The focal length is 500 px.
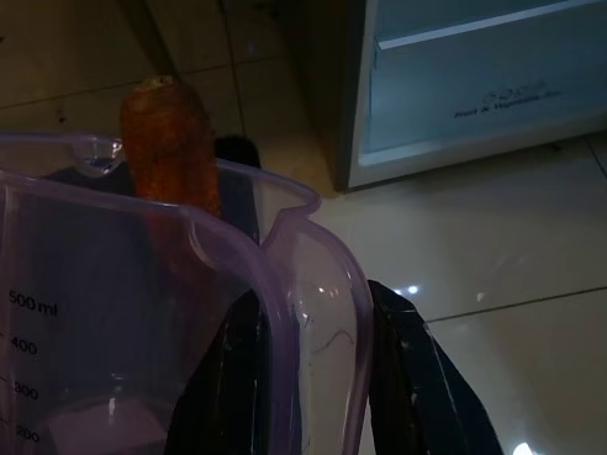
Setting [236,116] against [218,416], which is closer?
[218,416]

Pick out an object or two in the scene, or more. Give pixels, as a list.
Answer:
- carrot (169,147)
- clear purple measuring jug (78,365)

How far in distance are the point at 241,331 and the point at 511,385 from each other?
72.9cm

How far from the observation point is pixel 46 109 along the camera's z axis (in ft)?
3.150

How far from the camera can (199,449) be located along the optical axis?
0.065m

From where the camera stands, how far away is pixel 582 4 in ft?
2.010

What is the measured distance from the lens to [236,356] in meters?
0.077

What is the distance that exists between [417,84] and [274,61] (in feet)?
1.325

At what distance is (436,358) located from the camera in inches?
3.06

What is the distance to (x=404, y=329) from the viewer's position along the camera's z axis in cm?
8.3

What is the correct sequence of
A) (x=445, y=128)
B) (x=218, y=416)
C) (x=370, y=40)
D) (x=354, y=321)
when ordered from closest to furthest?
(x=218, y=416)
(x=354, y=321)
(x=370, y=40)
(x=445, y=128)

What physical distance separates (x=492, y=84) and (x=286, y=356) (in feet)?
2.346

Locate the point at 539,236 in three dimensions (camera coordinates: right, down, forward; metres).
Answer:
(0.385, 0.015, 0.828)

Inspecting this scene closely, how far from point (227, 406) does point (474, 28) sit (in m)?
0.628

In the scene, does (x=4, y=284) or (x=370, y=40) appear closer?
(x=4, y=284)

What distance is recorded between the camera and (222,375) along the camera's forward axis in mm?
74

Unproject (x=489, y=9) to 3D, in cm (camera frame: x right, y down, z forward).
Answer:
(21.1, -24.9, 58.9)

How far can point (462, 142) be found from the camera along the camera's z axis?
2.669ft
